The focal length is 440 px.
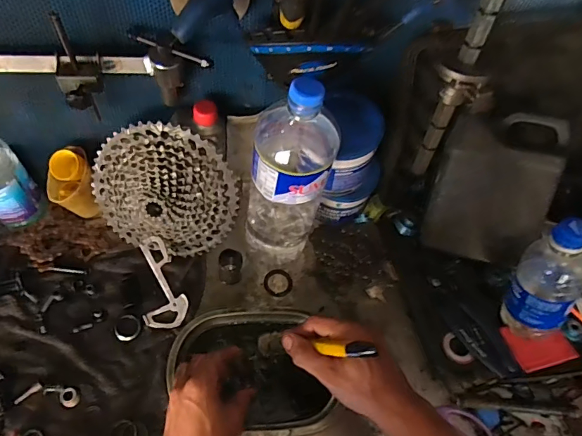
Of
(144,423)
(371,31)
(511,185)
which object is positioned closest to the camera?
(371,31)

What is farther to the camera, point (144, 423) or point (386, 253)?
point (386, 253)

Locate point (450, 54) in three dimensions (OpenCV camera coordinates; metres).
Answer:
(0.170, -0.177, 0.497)

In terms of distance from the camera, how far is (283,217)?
0.65 meters

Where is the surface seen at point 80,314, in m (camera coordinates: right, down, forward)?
(-0.282, 0.130, 0.561)

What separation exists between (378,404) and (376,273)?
25.0 centimetres

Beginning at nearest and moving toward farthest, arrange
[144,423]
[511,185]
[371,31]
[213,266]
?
[371,31], [144,423], [511,185], [213,266]

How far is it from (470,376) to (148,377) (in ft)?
1.29

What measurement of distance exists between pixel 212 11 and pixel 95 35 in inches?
5.37

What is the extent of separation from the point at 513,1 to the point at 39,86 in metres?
0.55

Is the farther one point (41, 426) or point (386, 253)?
point (386, 253)

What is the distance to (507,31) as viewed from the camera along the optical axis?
51.0 centimetres

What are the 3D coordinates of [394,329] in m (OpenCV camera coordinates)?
(0.140, 0.153, 0.617)

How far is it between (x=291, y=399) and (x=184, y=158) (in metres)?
0.33

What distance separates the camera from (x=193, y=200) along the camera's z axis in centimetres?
56.0

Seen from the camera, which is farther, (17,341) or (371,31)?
(17,341)

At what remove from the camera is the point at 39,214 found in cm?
62.6

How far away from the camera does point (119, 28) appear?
1.460ft

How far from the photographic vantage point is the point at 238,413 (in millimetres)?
438

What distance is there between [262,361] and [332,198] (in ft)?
0.77

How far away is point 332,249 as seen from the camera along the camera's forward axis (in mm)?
656

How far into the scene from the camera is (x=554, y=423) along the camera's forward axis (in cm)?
56.5

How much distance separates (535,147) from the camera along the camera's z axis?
0.63 meters
